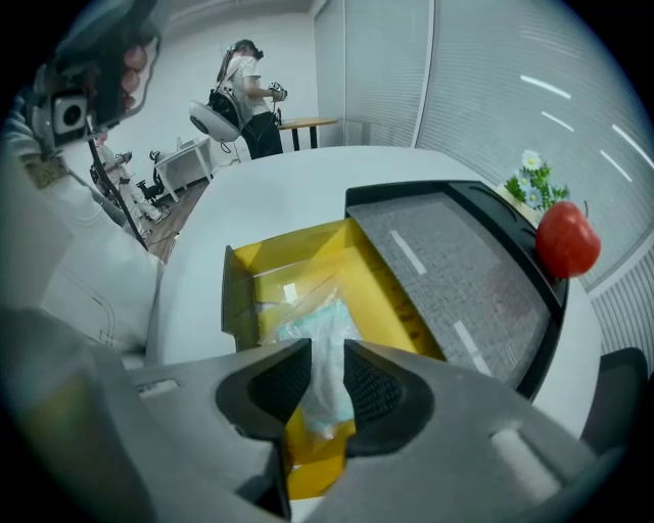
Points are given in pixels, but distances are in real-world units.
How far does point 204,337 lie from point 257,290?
78 millimetres

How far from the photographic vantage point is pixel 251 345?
11.4 cm

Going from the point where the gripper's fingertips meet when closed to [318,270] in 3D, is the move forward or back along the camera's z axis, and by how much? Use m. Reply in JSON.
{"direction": "forward", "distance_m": 0.062}

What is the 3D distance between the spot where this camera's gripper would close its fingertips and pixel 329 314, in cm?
3.4

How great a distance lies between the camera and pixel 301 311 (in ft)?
0.466

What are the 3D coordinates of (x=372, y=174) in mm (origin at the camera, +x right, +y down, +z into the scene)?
(104, -211, 331)

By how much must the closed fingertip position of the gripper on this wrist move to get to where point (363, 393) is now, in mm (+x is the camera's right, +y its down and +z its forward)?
(29, 30, -28)

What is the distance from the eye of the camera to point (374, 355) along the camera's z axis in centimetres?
7.6

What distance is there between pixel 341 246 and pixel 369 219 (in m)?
0.055

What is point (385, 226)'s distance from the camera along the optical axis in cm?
12.7

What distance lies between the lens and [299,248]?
16.0cm

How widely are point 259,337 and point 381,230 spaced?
0.479ft

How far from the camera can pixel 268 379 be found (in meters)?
0.061

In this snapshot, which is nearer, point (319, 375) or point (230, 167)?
point (319, 375)

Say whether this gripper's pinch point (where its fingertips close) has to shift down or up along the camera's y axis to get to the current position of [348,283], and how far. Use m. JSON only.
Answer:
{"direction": "up", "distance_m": 0.031}

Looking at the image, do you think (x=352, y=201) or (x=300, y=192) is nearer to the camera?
(x=352, y=201)

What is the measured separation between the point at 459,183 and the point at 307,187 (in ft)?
0.864

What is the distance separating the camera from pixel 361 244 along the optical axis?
0.186 meters

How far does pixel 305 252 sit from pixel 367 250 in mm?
74

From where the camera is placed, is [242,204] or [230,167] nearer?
[242,204]

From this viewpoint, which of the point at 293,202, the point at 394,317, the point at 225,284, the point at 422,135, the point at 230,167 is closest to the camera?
the point at 225,284

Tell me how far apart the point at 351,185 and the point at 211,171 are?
2.951 meters

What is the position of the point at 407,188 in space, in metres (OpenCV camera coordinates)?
(0.086, -0.081, 0.149)

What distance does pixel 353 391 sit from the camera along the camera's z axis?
0.092 meters

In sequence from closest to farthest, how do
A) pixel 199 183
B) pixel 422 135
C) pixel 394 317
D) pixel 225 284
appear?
pixel 225 284 → pixel 394 317 → pixel 422 135 → pixel 199 183

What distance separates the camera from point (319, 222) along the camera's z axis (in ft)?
0.734

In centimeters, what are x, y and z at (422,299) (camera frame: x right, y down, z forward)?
(5.9, 2.3, 8.7)
